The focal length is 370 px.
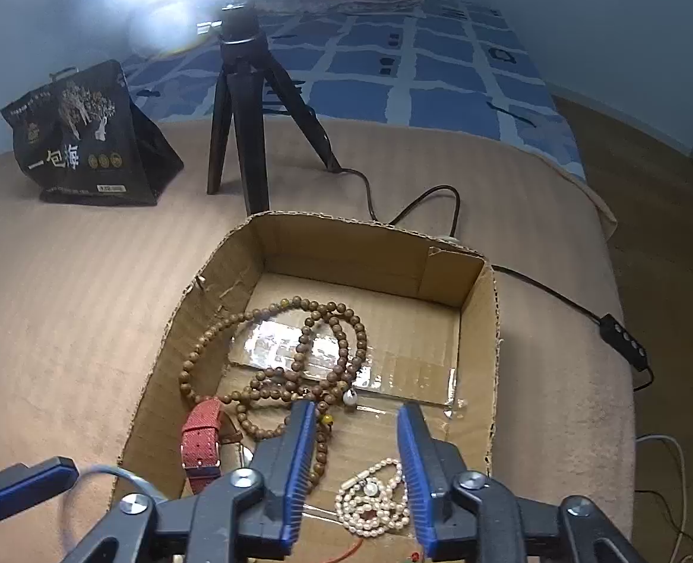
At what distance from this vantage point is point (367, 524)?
6.90 inches

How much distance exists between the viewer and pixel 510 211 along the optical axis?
0.330m

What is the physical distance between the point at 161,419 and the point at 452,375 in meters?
0.186

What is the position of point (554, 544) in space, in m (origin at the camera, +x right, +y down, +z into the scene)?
(0.047, 0.058, 0.056)

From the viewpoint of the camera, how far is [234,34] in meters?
0.194

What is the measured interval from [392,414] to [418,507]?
15.1 cm

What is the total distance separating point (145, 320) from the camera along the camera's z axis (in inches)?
10.49

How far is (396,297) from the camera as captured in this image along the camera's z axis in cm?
26.8

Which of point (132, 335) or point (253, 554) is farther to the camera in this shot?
point (132, 335)

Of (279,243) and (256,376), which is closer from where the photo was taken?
(256,376)

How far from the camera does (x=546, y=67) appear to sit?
1.154 metres

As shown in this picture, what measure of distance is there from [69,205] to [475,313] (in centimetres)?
46.7

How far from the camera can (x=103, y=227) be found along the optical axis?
1.082ft

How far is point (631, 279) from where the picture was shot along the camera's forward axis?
72.3 centimetres

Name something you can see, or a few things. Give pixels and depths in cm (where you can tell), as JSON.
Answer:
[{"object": "black tripod", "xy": [244, 110], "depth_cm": 22.8}, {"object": "inline switch", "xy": [625, 335], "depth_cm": 25.2}, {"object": "shallow cardboard box", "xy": [479, 318], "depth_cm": 21.5}, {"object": "small white pearl string", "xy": [372, 508]}, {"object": "red-strapped watch", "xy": [203, 439], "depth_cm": 15.8}, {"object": "black printed bag", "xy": [81, 139], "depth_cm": 29.9}]

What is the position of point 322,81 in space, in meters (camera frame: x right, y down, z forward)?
(-0.038, -0.316, 0.512)

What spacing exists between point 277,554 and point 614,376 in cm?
30.1

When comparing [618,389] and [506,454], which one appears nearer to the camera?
[506,454]
